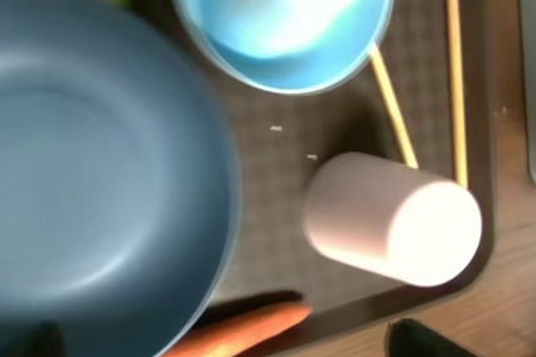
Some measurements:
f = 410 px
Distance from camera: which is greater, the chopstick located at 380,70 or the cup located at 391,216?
The chopstick
